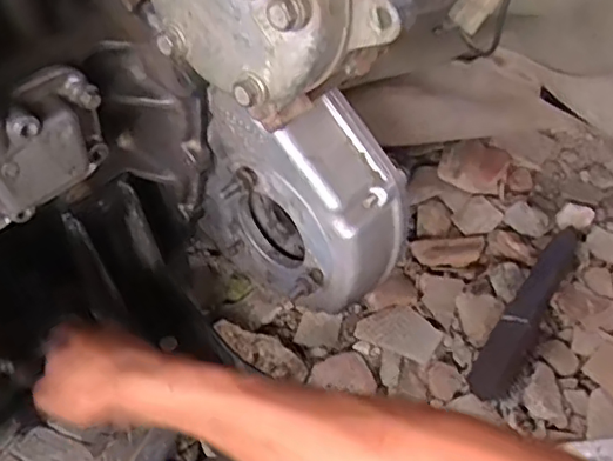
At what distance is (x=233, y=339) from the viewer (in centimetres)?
71.0

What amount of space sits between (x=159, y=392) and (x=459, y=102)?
59.9 cm

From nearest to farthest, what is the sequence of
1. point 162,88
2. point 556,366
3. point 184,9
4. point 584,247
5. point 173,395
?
point 184,9
point 173,395
point 162,88
point 556,366
point 584,247

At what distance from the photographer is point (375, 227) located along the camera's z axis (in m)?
0.438

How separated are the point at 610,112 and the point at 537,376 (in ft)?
1.161

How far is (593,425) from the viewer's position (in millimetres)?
642

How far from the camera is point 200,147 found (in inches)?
18.48

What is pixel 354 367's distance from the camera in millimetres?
696

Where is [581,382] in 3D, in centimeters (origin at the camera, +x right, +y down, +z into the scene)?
(28.1, 15.5, 66.6)

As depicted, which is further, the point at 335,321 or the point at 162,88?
the point at 335,321

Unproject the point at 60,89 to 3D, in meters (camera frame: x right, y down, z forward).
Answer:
(-0.148, -0.085, 0.393)

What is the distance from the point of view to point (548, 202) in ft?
2.678

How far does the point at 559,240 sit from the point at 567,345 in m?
0.122

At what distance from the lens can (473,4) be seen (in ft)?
1.104

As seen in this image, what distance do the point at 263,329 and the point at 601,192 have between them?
18.00 inches

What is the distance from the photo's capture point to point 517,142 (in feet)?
2.773

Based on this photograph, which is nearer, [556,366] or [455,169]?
[556,366]

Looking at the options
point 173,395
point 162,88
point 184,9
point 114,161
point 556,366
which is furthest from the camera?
point 556,366

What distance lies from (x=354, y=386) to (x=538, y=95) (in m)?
0.421

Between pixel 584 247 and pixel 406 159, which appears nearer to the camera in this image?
pixel 584 247

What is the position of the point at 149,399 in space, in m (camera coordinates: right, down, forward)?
(-0.091, 0.098, 0.378)

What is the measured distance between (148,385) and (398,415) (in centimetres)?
14.8

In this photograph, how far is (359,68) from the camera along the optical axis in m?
0.426
